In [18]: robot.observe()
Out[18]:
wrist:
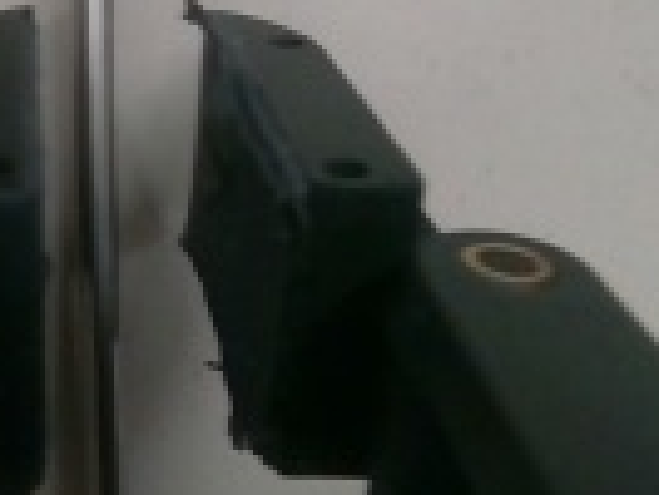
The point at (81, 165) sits 10.8 centimetres from the camera.
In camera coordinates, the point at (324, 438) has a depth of 8.7 centimetres.
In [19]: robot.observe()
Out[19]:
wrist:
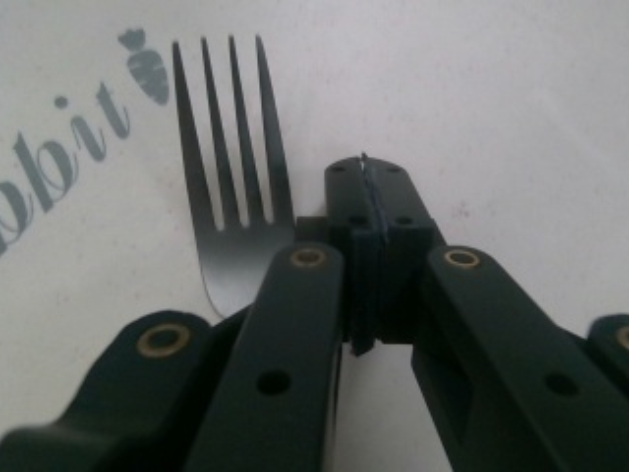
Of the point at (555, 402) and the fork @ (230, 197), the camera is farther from the fork @ (230, 197).
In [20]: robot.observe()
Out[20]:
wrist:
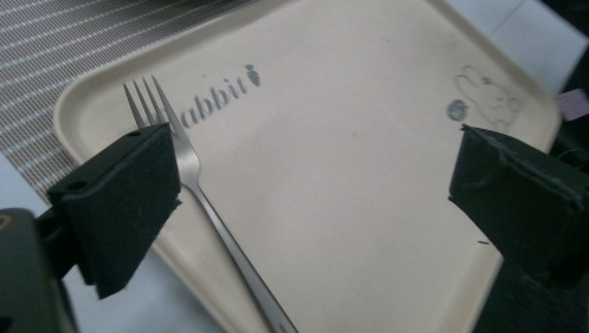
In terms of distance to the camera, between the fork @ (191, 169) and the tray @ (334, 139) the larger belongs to the tray.
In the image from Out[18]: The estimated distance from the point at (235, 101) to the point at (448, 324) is 2.8 centimetres.
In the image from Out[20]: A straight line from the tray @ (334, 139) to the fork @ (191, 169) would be 10.3 centimetres long.
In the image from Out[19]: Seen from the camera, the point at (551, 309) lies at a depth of 11.5 centimetres.
